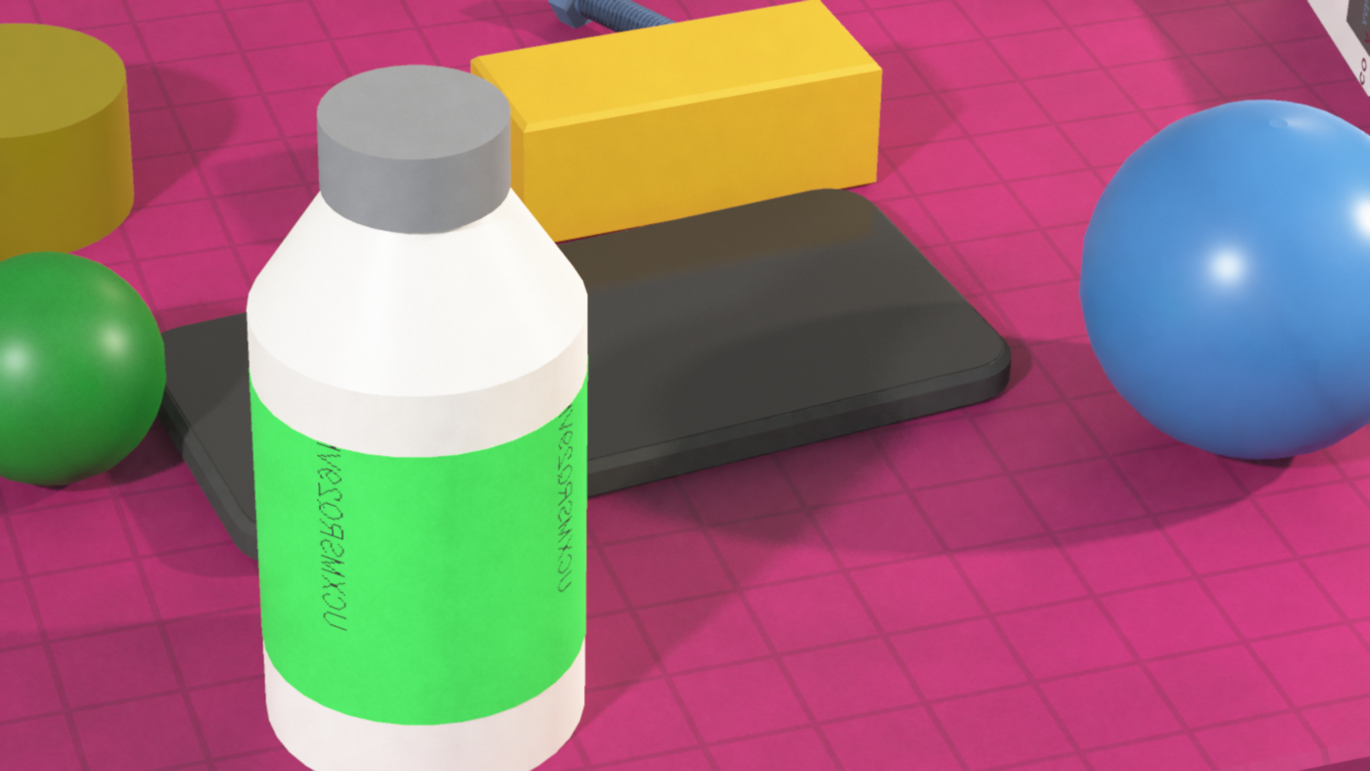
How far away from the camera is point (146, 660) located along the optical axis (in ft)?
2.184

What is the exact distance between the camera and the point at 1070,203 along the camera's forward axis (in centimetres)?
80.3

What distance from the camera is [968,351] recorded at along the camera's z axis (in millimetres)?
738

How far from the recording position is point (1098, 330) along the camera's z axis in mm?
706

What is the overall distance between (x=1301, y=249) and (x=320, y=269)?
0.611 ft

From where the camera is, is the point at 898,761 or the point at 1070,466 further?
the point at 1070,466

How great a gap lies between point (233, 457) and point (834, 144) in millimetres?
160

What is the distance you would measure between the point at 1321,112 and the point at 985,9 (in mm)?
178

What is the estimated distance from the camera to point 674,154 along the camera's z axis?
2.568 ft

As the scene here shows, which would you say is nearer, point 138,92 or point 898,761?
point 898,761

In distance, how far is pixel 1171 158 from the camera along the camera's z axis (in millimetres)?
697

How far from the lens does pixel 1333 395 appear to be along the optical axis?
2.267 ft

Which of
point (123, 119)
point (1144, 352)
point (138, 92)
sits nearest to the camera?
point (1144, 352)

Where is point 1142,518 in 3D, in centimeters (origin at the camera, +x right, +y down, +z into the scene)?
(8.4, 2.4, 70.8)

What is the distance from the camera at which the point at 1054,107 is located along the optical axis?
0.837m

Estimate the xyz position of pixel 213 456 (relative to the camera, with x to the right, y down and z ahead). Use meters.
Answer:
(-0.086, 0.013, 0.704)
